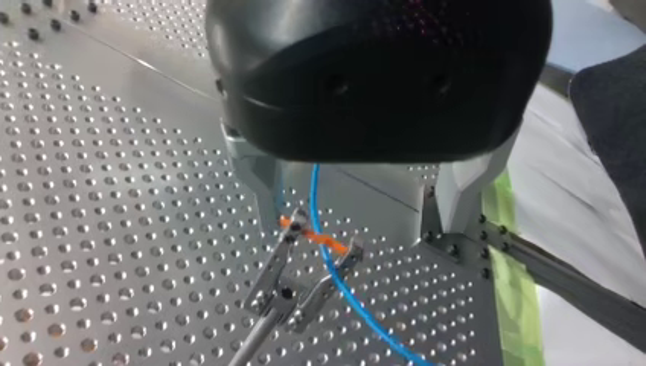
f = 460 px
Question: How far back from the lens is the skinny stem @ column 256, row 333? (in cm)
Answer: 22.5 cm

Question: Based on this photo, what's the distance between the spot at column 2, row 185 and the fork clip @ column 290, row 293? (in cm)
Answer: 23.7 cm

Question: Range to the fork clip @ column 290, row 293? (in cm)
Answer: 20.9 cm

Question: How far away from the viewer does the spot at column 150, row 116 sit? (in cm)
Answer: 42.6 cm

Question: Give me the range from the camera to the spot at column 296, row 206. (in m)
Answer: 0.431 m

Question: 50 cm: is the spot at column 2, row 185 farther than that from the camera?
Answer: No

